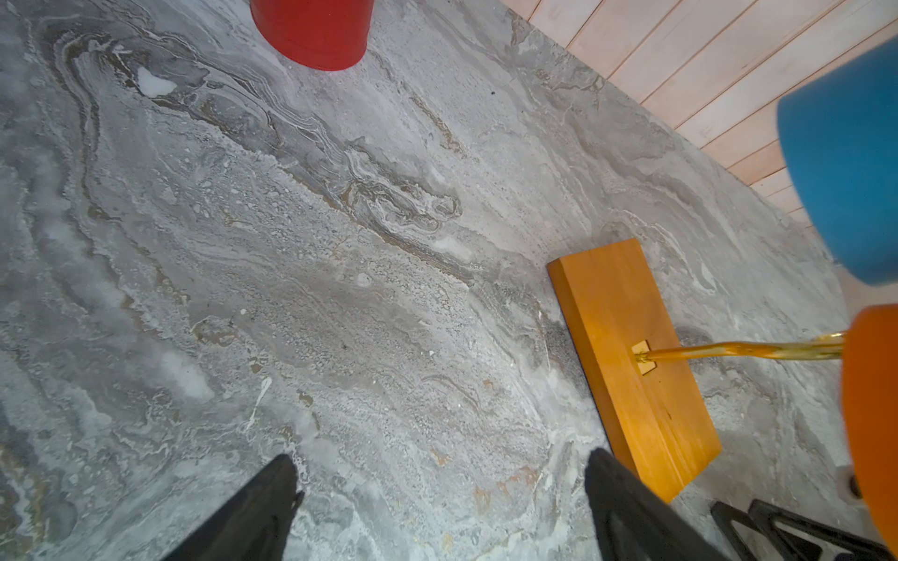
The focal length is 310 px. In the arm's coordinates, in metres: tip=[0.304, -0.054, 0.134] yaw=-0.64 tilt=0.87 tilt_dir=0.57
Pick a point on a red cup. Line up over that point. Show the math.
Red cup: at (316, 32)
Where the gripper would land: (362, 437)
Error right in the image ≈ -0.058 m
Error up in the image ≈ 0.261 m
Image right, in the arm's axes = (cos(yaw), sin(yaw)) = (cos(-0.64), sin(-0.64)) = (0.802, -0.597)
Image up, in the arm's axes = (-sin(yaw), cos(yaw)) = (0.597, 0.802)
Move = error right · image right + error up · image up = -0.058 · (0.802, -0.597) + 0.261 · (0.597, 0.802) = (0.109, 0.244) m
Target = tip + move = (0.304, -0.054) + (0.109, 0.244) = (0.413, 0.190) m
Distance to move = √(0.109² + 0.244²) = 0.267 m
Lined up before the move (within 0.02 m)? 0.267 ≥ 0.02, so no
